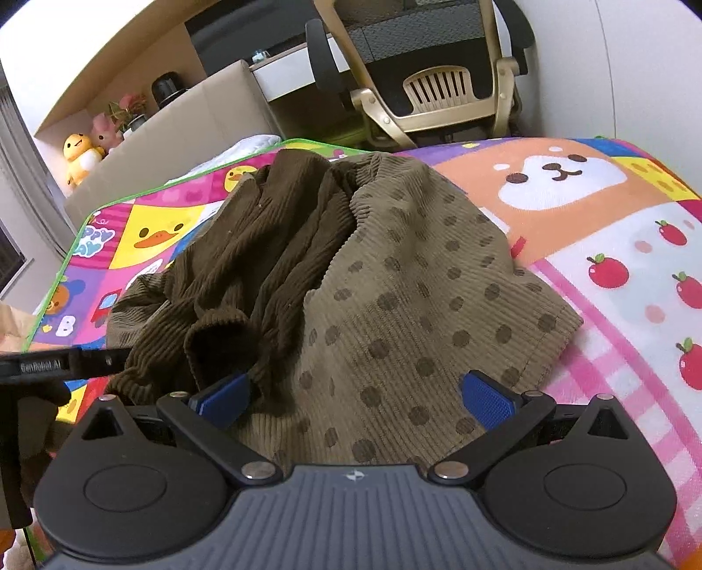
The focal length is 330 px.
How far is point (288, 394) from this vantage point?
0.166 metres

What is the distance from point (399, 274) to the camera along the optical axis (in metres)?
0.162

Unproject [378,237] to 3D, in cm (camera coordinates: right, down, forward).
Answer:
(1.3, -3.5, 18.2)

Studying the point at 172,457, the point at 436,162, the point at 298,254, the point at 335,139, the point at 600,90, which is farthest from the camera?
the point at 335,139

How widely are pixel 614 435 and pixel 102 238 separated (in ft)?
2.548

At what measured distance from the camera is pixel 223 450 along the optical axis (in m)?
0.061

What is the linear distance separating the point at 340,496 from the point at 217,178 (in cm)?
81.4

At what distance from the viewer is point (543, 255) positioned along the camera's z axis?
18.6 cm

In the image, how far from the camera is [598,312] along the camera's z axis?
0.464 ft

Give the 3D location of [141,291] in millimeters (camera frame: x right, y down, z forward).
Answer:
(-215, -8, 280)

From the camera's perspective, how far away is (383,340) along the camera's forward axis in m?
0.140

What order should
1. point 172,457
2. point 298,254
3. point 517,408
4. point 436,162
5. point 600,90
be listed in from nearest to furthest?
point 172,457 < point 517,408 < point 298,254 < point 436,162 < point 600,90

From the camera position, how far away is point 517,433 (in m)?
0.067

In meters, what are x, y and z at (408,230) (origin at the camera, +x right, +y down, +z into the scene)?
(0.032, -0.041, 0.190)

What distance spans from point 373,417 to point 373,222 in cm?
11.4

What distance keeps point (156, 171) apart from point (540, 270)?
1572mm

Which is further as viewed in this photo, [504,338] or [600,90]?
[600,90]

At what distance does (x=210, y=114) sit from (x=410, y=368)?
1353mm

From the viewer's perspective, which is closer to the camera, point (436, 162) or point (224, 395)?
point (224, 395)

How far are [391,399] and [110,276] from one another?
1.965 feet

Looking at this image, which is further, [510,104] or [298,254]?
[510,104]

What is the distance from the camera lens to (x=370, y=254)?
0.578 ft

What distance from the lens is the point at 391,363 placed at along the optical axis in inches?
5.31
